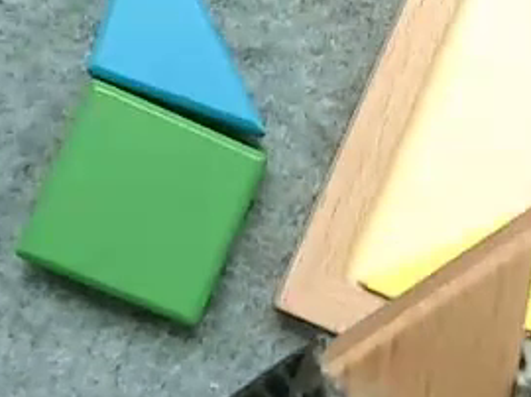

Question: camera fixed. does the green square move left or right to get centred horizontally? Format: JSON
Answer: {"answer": "right"}

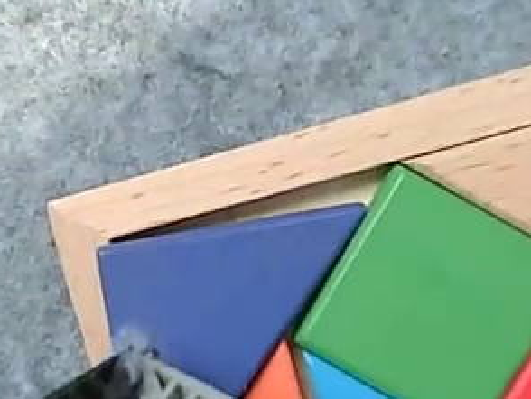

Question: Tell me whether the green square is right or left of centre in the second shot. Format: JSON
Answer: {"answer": "right"}

